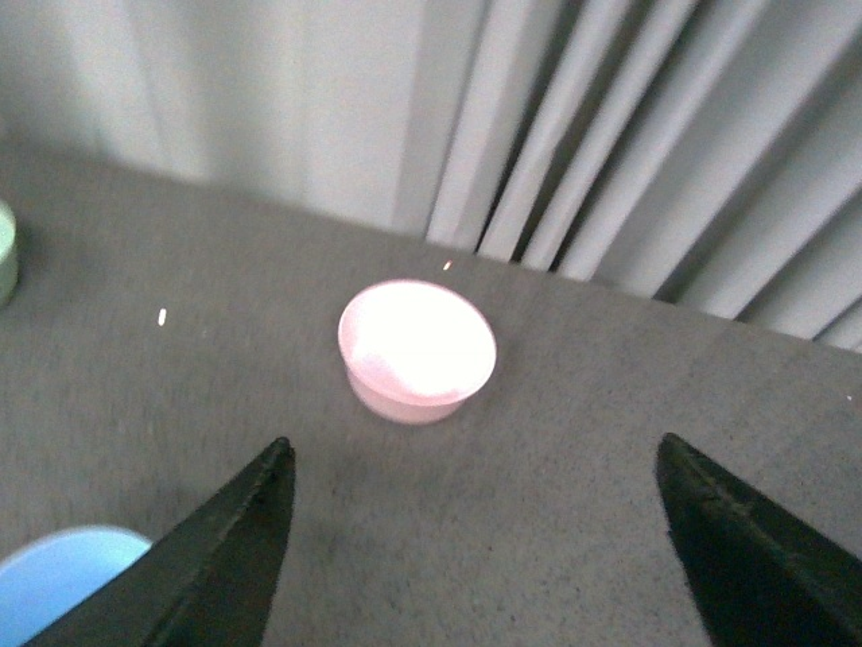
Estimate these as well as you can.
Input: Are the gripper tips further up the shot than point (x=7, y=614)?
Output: yes
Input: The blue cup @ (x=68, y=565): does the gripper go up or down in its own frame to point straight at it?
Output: down
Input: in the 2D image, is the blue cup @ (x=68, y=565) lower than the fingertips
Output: yes
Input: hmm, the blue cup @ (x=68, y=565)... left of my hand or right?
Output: left
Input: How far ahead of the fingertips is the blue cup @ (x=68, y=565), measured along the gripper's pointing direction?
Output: 7.0 cm
